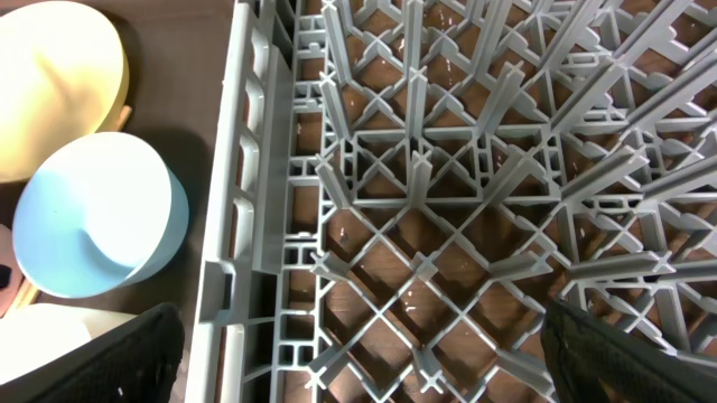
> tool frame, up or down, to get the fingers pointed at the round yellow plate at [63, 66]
up
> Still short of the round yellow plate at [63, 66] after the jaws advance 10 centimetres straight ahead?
yes
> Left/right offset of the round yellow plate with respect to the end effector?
left 28.8 centimetres
